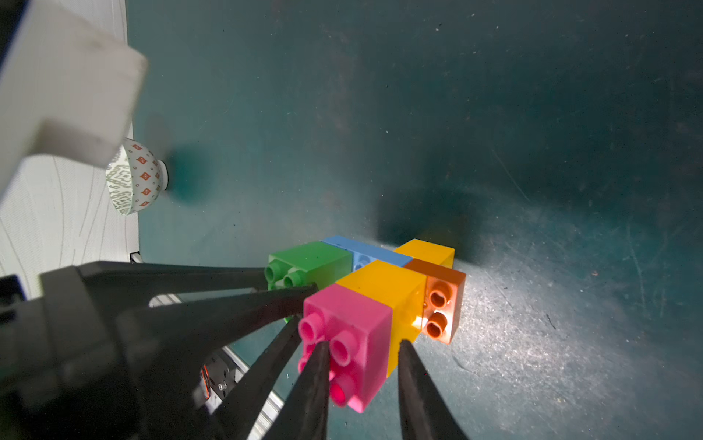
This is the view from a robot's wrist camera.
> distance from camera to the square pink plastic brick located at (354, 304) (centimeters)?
9.9
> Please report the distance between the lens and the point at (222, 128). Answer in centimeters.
31.6
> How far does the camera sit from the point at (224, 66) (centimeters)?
30.0
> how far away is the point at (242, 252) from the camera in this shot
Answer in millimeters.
323
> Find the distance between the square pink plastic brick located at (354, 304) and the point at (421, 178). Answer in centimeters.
11.6
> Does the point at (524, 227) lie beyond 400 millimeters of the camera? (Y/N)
N
